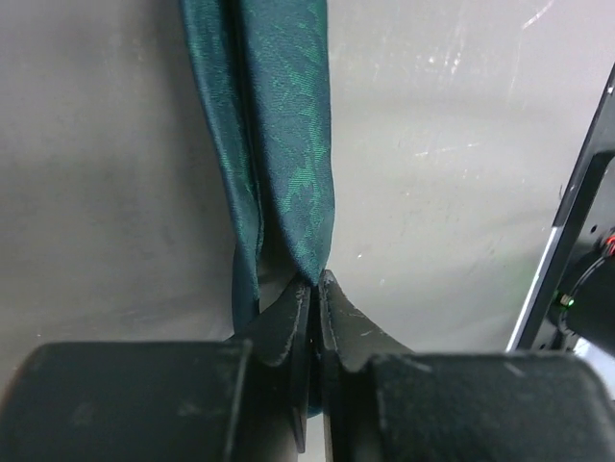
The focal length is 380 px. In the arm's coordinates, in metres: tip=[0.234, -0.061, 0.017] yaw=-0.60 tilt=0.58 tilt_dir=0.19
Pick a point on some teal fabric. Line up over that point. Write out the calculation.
Teal fabric: at (257, 50)
Going straight down, the gripper lands at: (304, 266)
Error right in the image ≈ -0.017 m
Error up in the image ≈ 0.083 m
Image right, in the arm's axes = (cos(yaw), sin(yaw)) = (cos(-0.60), sin(-0.60)) = (0.825, -0.565)
Image up, in the arm's axes = (-sin(yaw), cos(yaw)) = (0.565, 0.825)
Move = error right × image right + error up × image up = -0.017 × (0.825, -0.565) + 0.083 × (0.565, 0.825) = (0.033, 0.078) m
Goal = tip + move = (0.234, -0.061) + (0.033, 0.078) = (0.267, 0.017) m
Distance to move = √(0.033² + 0.078²) = 0.085 m
Lined up already (within 0.02 m)? 0.085 ≥ 0.02, so no
